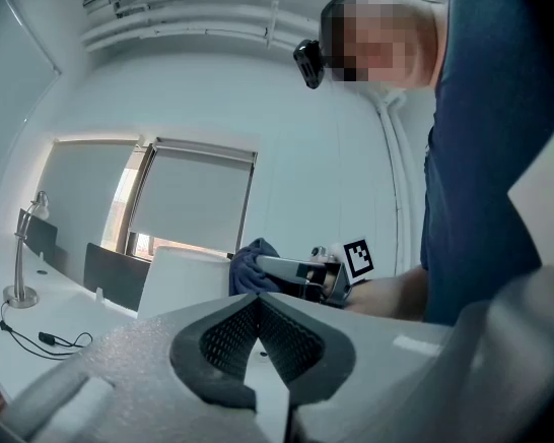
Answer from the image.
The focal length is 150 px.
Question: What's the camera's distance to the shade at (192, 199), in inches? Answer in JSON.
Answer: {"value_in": 33.5}

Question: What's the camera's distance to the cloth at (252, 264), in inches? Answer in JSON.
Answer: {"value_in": 8.1}

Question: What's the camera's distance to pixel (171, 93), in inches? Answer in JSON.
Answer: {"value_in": 29.8}

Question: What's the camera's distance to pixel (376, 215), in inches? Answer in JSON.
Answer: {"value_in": 38.4}

